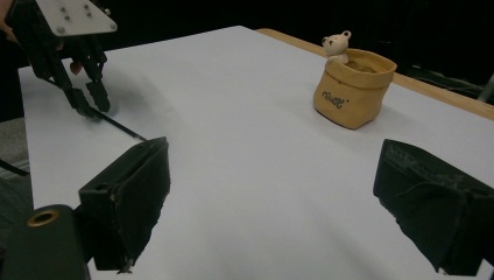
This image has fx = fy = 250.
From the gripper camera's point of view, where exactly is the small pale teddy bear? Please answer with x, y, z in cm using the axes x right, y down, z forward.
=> [10.2, -11.2, 28.8]
